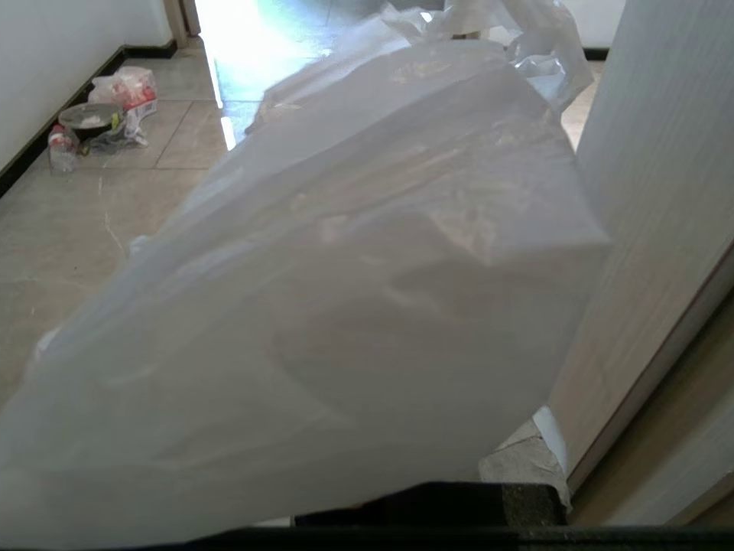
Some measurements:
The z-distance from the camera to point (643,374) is 28.3 centimetres.
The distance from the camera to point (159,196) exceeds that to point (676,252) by 101.0 centimetres.
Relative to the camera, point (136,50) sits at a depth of 189.9 centimetres.
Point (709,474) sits 24.7 centimetres from the camera.
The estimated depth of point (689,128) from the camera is 25.1 centimetres.
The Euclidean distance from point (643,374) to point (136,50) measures 214.2 centimetres.
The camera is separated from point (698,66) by 24.6 centimetres.
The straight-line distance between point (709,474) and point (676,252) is 11.1 centimetres.
